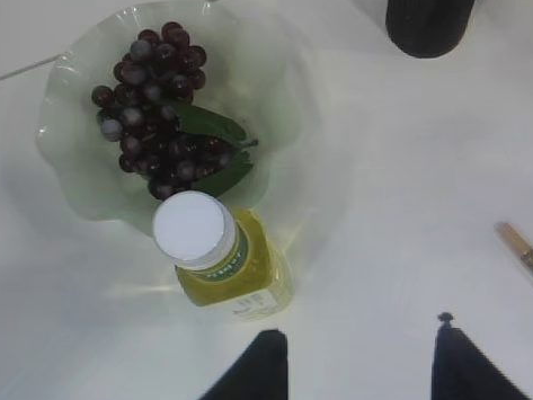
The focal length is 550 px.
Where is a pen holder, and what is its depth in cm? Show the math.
Pixel: (428, 16)
Edges: (387, 14), (469, 14)
Apparent size = 469 - 387 = 82 px
Physical size ≈ 7.7 cm
Depth = focal length × physical size / apparent size = 550 × 7.7 / 82 = 51.6 cm
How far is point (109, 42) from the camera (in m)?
0.50
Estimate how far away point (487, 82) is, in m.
0.54
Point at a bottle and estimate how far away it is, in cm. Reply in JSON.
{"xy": [222, 255], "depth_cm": 30.4}
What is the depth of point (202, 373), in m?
0.47
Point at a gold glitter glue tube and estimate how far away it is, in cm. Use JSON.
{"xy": [521, 247], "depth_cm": 48.8}
